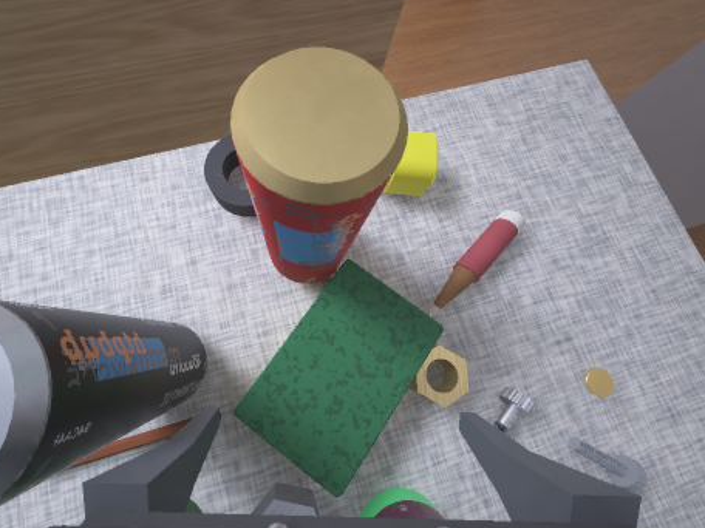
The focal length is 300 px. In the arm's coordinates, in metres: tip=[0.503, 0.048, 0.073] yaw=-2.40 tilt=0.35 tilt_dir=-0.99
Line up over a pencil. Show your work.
Pencil: pixel (135, 442)
Going straight down, the gripper lands at: (326, 394)
Gap right in the picture: about -0.111 m
Gap up in the picture: about -0.032 m
Picture right, in the arm's axes = (cos(yaw), sin(yaw)) = (cos(-2.40), sin(-2.40)) = (-0.737, -0.675)
Picture up, in the arm's axes = (-sin(yaw), cos(yaw)) = (0.675, -0.737)
Move = gap right * picture right + gap up * picture up = -0.111 * (-0.737, -0.675) + (-0.032) * (0.675, -0.737) = (0.060, 0.099) m
New position = tip + move = (0.503, 0.048) + (0.060, 0.099) = (0.563, 0.147) m
Length of the move = sqrt(0.060^2 + 0.099^2) = 0.116 m
Lined up to begin with (within 0.02 m)? 0.116 >= 0.02, so no
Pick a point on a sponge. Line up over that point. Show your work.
Sponge: pixel (339, 375)
Going straight down, the gripper lands at: (326, 394)
Gap right in the picture: about 0.007 m
Gap up in the picture: about 0.010 m
Picture right, in the arm's axes = (cos(yaw), sin(yaw)) = (cos(-2.40), sin(-2.40)) = (-0.737, -0.675)
Picture up, in the arm's axes = (-sin(yaw), cos(yaw)) = (0.675, -0.737)
Move = gap right * picture right + gap up * picture up = 0.007 * (-0.737, -0.675) + 0.010 * (0.675, -0.737) = (0.002, -0.012) m
New position = tip + move = (0.503, 0.048) + (0.002, -0.012) = (0.505, 0.036) m
Length of the move = sqrt(0.002^2 + (-0.012)^2) = 0.012 m
Lined up to begin with (within 0.02 m)? 0.012 < 0.02, so yes
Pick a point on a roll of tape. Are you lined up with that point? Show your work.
Roll of tape: pixel (215, 178)
Going straight down, the gripper lands at: (326, 394)
Gap right in the picture: about -0.075 m
Gap up in the picture: about 0.135 m
Picture right, in the arm's axes = (cos(yaw), sin(yaw)) = (cos(-2.40), sin(-2.40)) = (-0.737, -0.675)
Picture up, in the arm's axes = (-sin(yaw), cos(yaw)) = (0.675, -0.737)
Move = gap right * picture right + gap up * picture up = -0.075 * (-0.737, -0.675) + 0.135 * (0.675, -0.737) = (0.146, -0.049) m
New position = tip + move = (0.503, 0.048) + (0.146, -0.049) = (0.649, -0.001) m
Length of the move = sqrt(0.146^2 + (-0.049)^2) = 0.154 m
Lined up (within 0.02 m)? 0.154 >= 0.02, so no
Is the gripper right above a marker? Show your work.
Marker: pixel (480, 257)
Going straight down, the gripper lands at: (326, 394)
Gap right in the picture: about 0.105 m
Gap up in the picture: about 0.086 m
Picture right, in the arm's axes = (cos(yaw), sin(yaw)) = (cos(-2.40), sin(-2.40)) = (-0.737, -0.675)
Picture up, in the arm's axes = (-sin(yaw), cos(yaw)) = (0.675, -0.737)
Move = gap right * picture right + gap up * picture up = 0.105 * (-0.737, -0.675) + 0.086 * (0.675, -0.737) = (-0.019, -0.134) m
New position = tip + move = (0.503, 0.048) + (-0.019, -0.134) = (0.484, -0.086) m
Length of the move = sqrt((-0.019)^2 + (-0.134)^2) = 0.135 m
Lined up (within 0.02 m)? 0.135 >= 0.02, so no
